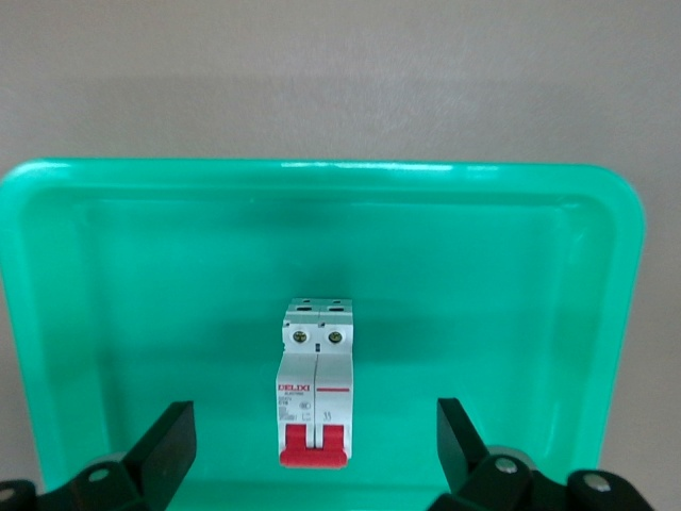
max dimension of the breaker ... 88 millimeters
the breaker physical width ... 35 millimeters
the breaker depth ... 193 millimeters
